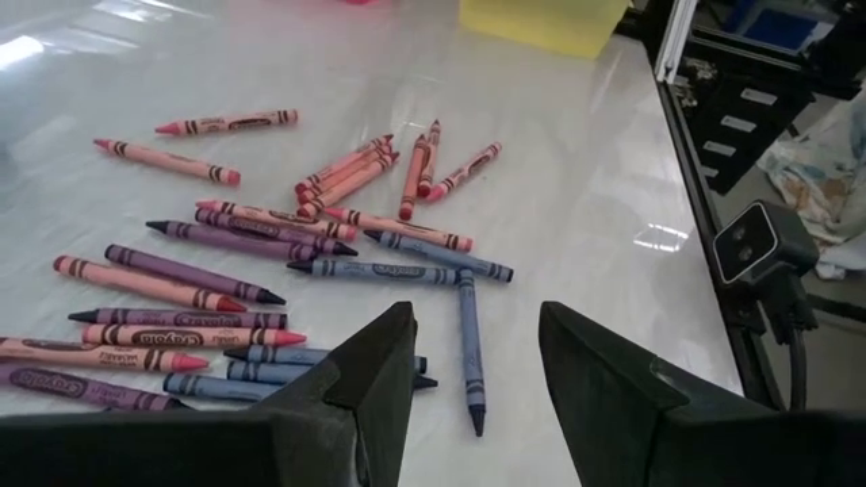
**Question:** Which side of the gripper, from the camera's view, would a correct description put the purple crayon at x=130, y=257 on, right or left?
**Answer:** left

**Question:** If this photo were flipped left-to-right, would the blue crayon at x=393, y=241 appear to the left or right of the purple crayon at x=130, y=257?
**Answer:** left

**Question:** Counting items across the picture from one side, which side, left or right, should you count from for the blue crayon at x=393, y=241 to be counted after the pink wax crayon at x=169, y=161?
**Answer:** left

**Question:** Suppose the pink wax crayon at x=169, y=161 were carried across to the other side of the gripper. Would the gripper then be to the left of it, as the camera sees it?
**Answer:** yes

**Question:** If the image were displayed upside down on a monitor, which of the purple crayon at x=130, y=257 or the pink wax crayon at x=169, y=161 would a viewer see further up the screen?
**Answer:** the purple crayon

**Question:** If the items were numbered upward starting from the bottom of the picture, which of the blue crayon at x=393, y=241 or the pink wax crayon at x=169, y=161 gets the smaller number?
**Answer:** the blue crayon

